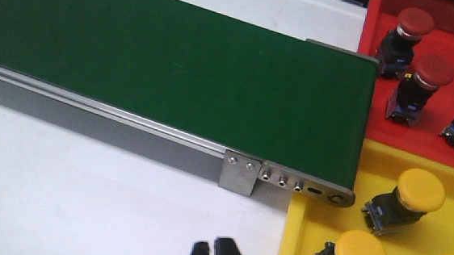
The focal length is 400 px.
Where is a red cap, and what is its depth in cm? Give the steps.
Position in the image: (416, 22)
Edges: (399, 22), (433, 22)
Span in the image = 433 - 399 = 34 px
Physical span ≈ 3.5 cm
Distance from the camera = focal length × physical span / span in the image = 400 × 3.5 / 34 = 41.2 cm
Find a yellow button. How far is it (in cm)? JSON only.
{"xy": [360, 252], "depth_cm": 29.3}
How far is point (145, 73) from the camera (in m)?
0.367
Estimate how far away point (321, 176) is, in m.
0.329
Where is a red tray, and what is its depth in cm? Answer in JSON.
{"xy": [450, 40], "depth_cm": 52.0}
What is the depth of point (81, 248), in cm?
35.4
